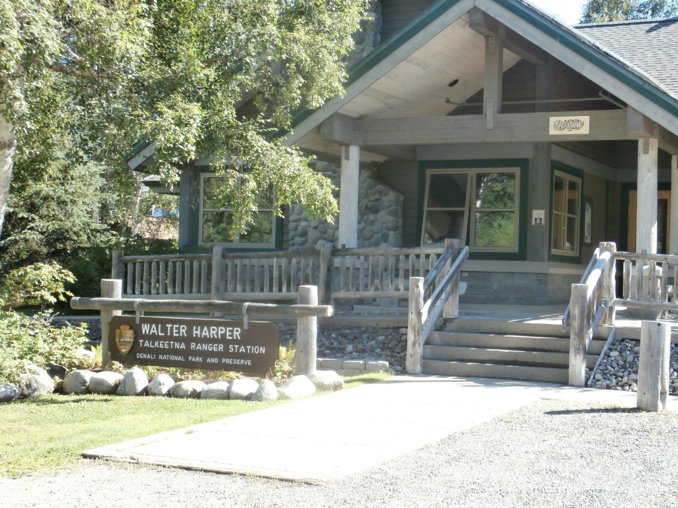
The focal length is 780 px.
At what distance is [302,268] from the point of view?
12.2 meters

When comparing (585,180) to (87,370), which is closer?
(87,370)

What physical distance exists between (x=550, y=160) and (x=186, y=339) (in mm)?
8103

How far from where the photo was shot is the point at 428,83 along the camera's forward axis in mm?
13453

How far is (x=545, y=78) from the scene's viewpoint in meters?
13.9

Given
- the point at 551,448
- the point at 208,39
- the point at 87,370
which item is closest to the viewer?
the point at 551,448

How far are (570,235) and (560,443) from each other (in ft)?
31.3

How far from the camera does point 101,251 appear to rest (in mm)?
16528

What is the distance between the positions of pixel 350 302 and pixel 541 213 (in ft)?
12.3

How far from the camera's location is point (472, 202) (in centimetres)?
1462

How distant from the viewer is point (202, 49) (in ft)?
36.1

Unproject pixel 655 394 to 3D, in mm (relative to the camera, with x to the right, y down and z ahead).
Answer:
(2979, 1319, 7334)

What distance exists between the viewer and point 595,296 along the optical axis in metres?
9.71

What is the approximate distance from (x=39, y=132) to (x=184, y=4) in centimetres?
265

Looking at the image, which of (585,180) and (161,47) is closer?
(161,47)

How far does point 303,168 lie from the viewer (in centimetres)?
1098

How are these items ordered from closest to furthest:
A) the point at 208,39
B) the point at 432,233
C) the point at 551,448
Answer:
the point at 551,448 → the point at 208,39 → the point at 432,233

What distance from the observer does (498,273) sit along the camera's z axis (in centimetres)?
1406

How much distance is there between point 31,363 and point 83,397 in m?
1.00

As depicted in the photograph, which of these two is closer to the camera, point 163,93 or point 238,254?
point 163,93

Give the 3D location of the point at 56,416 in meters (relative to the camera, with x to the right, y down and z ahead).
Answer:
(-2.61, 1.51, 7.22)

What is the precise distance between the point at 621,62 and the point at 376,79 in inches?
139

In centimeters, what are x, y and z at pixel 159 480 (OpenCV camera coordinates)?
(-114, 144, 495)
